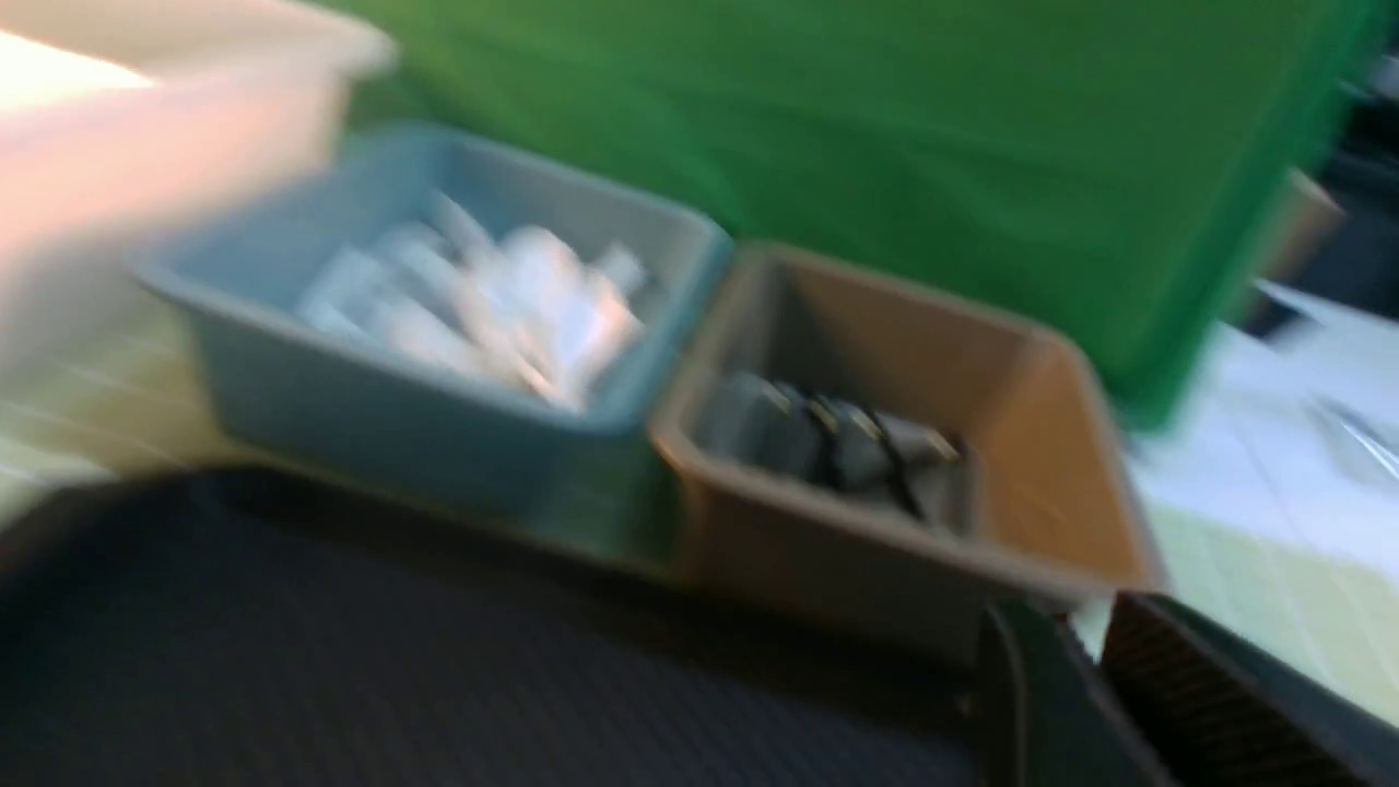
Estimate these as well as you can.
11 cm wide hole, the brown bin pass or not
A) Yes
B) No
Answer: B) No
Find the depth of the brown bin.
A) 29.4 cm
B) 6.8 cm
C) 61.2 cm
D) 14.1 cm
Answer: C) 61.2 cm
